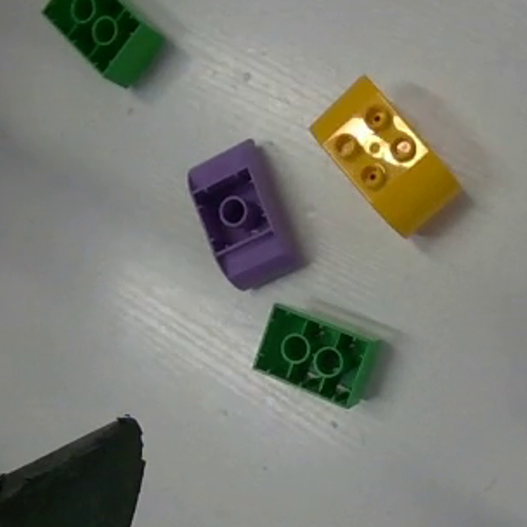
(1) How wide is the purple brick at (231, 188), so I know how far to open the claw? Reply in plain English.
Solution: Probably around 1.4 in.
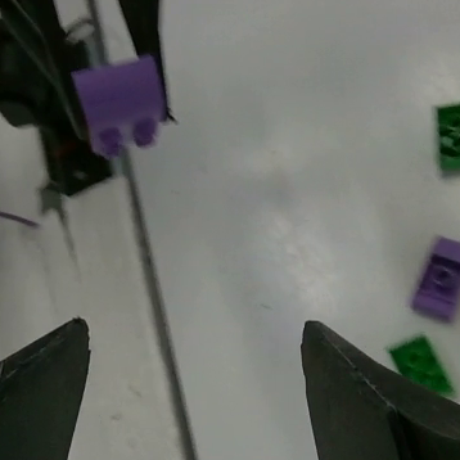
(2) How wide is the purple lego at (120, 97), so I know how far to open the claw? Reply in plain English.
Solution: Probably around 1.3 in.
